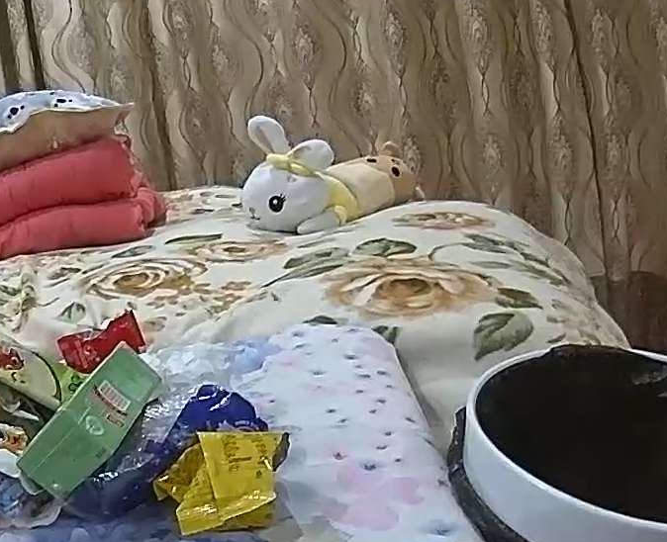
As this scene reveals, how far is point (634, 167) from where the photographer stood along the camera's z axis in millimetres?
1572

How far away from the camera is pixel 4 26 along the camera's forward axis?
1783 millimetres

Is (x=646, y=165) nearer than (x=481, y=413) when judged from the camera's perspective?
No

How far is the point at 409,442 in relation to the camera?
0.358 metres

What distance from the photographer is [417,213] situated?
0.960 meters

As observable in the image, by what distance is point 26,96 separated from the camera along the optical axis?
99.9cm

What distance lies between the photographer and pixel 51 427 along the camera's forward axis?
0.842ft

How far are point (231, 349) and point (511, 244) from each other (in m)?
0.463

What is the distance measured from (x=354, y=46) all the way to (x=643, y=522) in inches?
64.35

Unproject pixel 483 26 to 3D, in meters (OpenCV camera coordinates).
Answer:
(0.433, -0.670, 1.537)

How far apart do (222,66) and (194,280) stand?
116.0 cm

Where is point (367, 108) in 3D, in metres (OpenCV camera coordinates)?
(0.112, -0.462, 1.695)

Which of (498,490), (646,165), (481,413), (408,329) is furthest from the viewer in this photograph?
(646,165)

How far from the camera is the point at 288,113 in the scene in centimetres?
174.6

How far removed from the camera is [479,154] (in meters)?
1.642

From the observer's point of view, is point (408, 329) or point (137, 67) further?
point (137, 67)

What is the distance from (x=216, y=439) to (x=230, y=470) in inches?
0.69

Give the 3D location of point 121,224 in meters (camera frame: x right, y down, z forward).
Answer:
(-0.365, -0.090, 1.022)

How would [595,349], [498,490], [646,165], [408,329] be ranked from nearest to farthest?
[498,490]
[595,349]
[408,329]
[646,165]

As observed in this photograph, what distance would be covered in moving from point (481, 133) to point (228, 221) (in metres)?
0.866

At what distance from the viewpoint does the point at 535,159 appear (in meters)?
1.627

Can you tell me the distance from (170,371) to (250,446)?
0.341 ft

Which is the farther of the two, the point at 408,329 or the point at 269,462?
the point at 408,329
